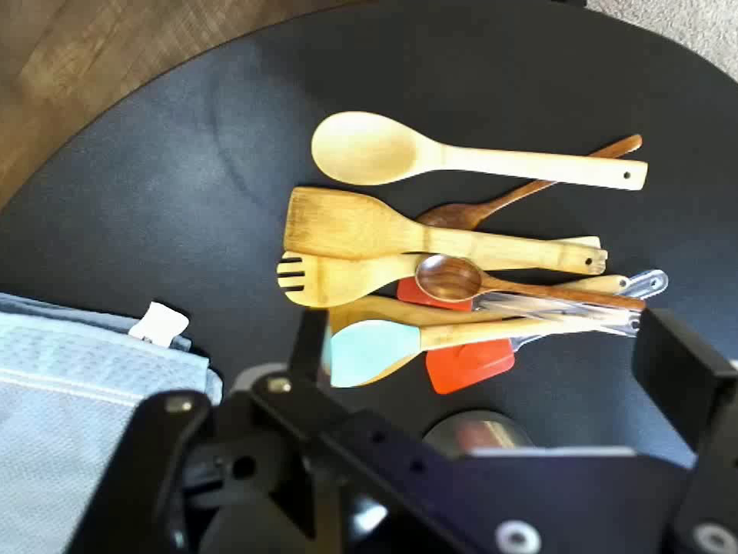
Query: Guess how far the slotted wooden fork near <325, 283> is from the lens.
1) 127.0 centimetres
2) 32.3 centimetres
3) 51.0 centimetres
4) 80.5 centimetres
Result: 3
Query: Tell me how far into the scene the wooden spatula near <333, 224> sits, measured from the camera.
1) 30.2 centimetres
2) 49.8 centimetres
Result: 2
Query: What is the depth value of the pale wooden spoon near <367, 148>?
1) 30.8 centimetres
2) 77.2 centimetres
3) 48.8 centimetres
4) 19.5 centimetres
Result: 3
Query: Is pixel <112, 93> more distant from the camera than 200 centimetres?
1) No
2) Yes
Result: 1
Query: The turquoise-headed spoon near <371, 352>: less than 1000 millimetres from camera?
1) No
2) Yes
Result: 2
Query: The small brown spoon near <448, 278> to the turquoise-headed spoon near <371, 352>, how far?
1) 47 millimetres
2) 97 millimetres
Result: 2
